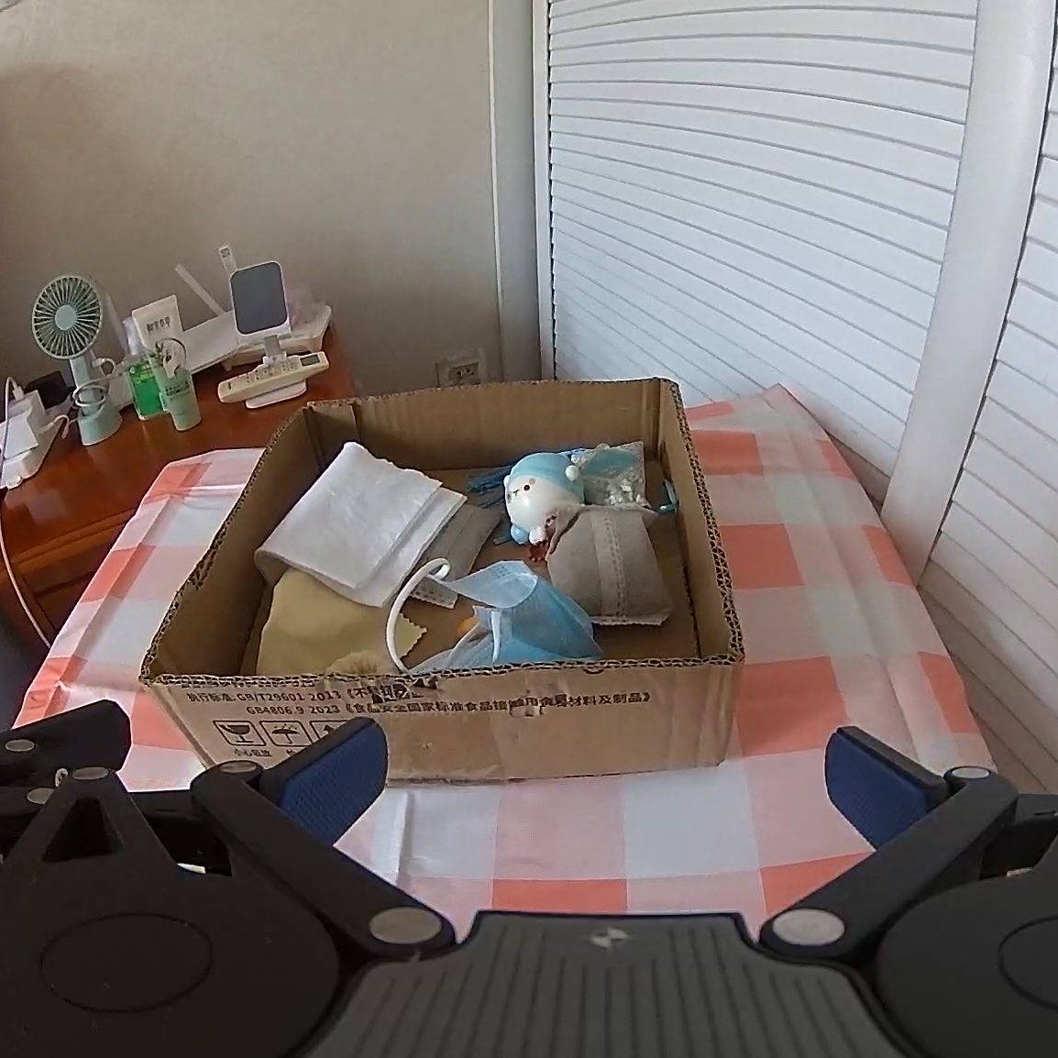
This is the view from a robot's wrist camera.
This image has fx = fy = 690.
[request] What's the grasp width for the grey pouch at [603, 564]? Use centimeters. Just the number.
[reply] 5.6
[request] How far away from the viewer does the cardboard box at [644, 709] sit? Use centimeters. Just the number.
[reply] 26.0
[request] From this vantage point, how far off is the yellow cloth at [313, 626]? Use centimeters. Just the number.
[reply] 31.2
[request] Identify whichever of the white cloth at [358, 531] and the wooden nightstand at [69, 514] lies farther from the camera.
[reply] wooden nightstand
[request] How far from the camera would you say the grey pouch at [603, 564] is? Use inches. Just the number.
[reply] 13.4
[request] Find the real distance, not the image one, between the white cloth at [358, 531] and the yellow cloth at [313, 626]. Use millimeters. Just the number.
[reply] 67
